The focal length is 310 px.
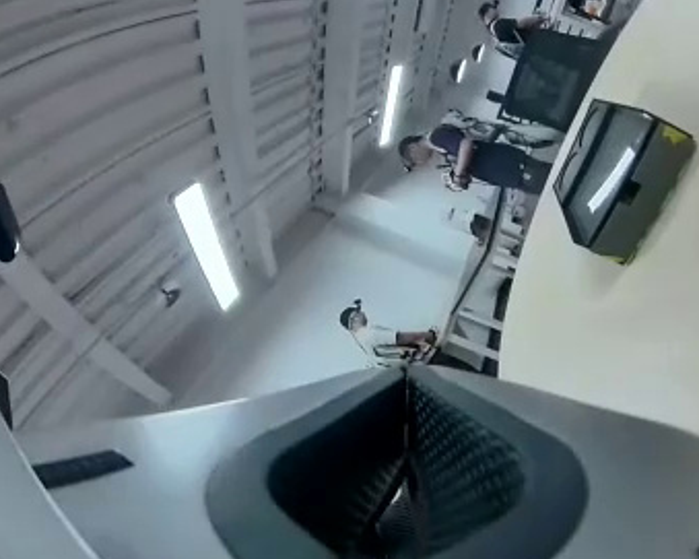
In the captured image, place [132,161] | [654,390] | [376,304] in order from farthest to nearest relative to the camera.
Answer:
[376,304] > [132,161] > [654,390]

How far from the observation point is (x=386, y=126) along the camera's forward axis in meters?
3.755

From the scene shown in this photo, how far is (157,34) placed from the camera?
1358mm

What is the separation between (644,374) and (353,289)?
11.344 ft

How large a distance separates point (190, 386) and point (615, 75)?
3.575 m

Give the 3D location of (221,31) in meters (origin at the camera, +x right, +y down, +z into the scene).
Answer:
(-0.869, -1.464, 1.512)

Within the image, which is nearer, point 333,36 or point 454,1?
point 333,36

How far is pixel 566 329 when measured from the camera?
458mm

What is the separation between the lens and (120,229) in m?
1.911

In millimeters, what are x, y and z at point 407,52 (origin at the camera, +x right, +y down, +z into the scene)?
(767, -3327, 3740)

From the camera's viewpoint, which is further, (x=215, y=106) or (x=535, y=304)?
(x=215, y=106)

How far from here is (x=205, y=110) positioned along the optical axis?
199.7cm

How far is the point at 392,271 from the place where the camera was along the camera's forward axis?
3873mm

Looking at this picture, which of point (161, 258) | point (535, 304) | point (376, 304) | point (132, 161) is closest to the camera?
point (535, 304)

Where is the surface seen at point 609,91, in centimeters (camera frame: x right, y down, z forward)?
(59.1, -40.6, 46.9)

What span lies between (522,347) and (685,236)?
46.0 cm

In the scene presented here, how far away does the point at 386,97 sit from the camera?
3.422m

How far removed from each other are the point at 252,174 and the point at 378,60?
2.861 meters

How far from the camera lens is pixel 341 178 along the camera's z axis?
398.0cm

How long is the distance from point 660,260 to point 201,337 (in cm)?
348.2

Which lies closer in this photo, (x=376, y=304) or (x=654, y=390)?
(x=654, y=390)

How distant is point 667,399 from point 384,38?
4830 mm

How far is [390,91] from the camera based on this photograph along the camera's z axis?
335.4 centimetres
